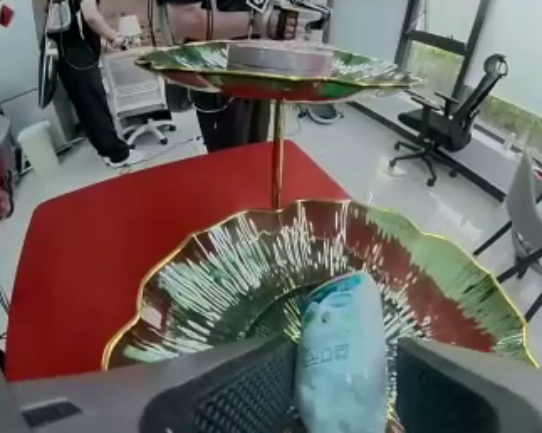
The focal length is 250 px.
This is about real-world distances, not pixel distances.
| the point at (524, 20) to the point at (495, 91) straight line | 2.4 ft. |
| spatial distance the point at (485, 17) to the point at (425, 205) | 6.4 ft. |
| farther from viewpoint the point at (425, 205) vs the point at (160, 86) | The point at (160, 86). |
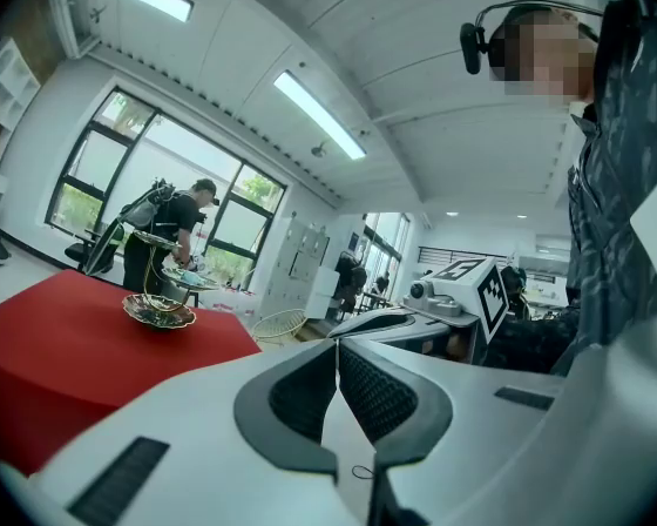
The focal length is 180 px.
| the point at (232, 201) to the point at (472, 335) straight line | 11.2 ft. |
| spatial distance the point at (271, 145) to the point at (215, 153) | 3.3 ft. |
| farther from viewpoint the point at (478, 310) vs the point at (215, 153) | The point at (215, 153). |
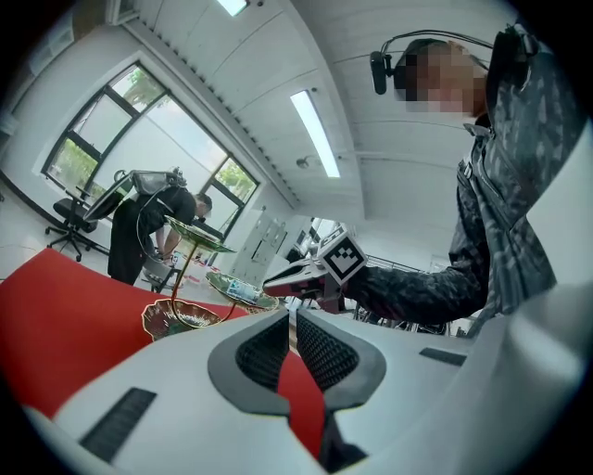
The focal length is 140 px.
| the point at (233, 116) to the point at (359, 190) straight line | 8.4 ft. |
| spatial distance the point at (416, 233) to the point at (276, 267) | 10.5 ft. |
| farther from viewpoint the point at (233, 116) vs the point at (416, 233) | The point at (416, 233). |
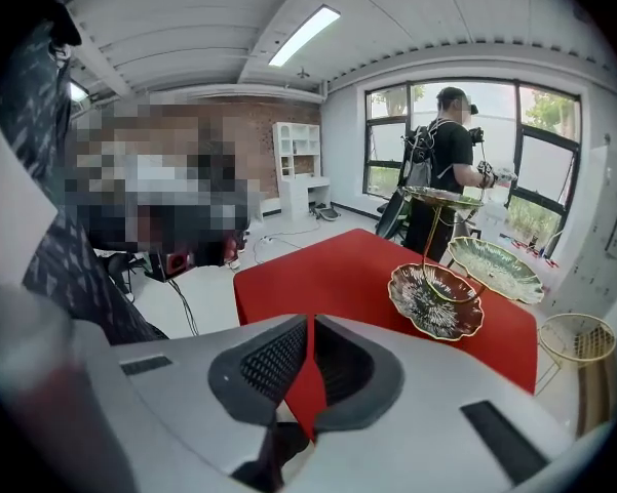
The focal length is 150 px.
| the point at (323, 300) to the point at (195, 281) straight line | 6.4 ft. |
| spatial distance the point at (215, 305) to the point at (312, 142) | 11.8 ft. |
| farther from viewpoint the point at (378, 146) vs the point at (215, 305) | The point at (378, 146). |
